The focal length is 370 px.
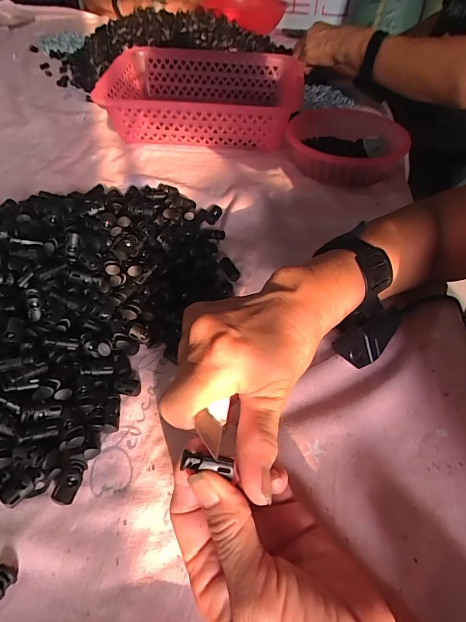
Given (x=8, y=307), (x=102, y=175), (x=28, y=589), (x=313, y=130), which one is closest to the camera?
(x=28, y=589)

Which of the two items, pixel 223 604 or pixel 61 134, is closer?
pixel 223 604

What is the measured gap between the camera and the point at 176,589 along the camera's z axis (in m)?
0.22

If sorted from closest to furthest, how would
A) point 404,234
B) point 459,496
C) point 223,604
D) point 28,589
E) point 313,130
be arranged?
point 223,604
point 28,589
point 459,496
point 404,234
point 313,130

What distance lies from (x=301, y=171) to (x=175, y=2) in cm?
85.2

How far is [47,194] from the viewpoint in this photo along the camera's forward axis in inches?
18.64

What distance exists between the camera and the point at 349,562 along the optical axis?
0.19 m

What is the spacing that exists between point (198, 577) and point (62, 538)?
0.323 feet

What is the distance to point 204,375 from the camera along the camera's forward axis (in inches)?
7.81

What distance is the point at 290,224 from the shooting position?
45.5 cm

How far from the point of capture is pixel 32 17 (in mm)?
1076

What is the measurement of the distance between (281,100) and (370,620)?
71.9 cm

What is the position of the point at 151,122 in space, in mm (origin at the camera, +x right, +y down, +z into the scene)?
(-120, -277, 546)

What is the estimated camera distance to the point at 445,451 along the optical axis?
10.69 inches

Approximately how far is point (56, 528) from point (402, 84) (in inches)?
27.55

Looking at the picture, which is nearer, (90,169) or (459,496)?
(459,496)

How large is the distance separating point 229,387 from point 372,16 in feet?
6.80

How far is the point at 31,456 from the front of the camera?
24.6cm

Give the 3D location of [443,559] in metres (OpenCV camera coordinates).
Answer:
(0.128, 0.152, 0.226)

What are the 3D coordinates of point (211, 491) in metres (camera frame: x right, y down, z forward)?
(-0.011, 0.089, 0.183)

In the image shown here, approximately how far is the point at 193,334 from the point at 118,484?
0.409 ft

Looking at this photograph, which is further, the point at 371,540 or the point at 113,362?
the point at 113,362

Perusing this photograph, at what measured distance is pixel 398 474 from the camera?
0.26 metres
